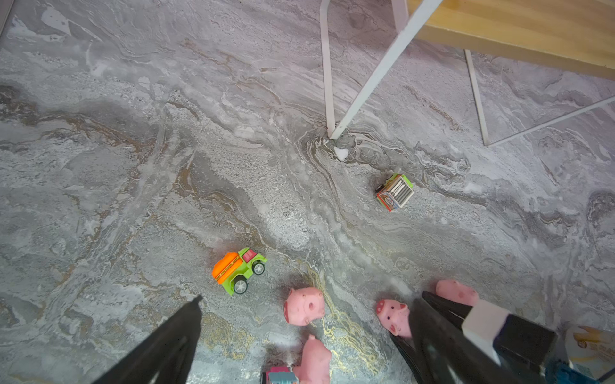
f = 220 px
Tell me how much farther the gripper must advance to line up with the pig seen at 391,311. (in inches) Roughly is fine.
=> 4
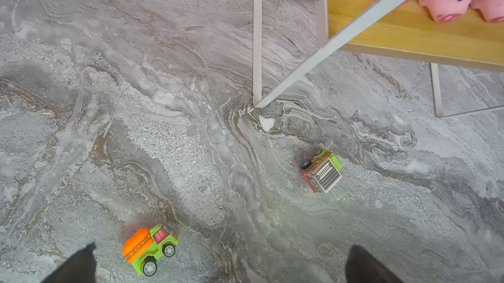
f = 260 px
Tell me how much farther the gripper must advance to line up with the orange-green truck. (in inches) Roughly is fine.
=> 4
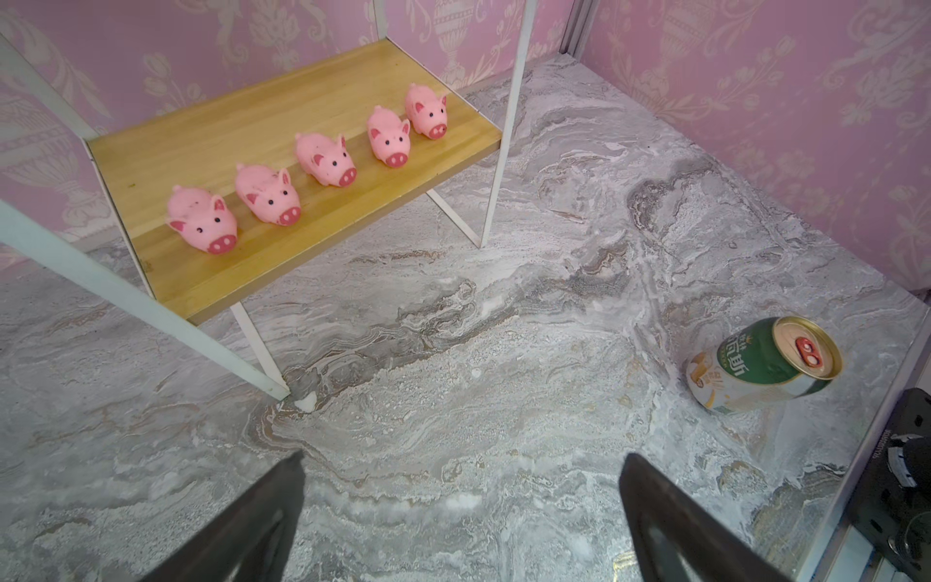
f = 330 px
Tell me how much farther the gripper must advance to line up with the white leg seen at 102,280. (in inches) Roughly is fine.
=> 3
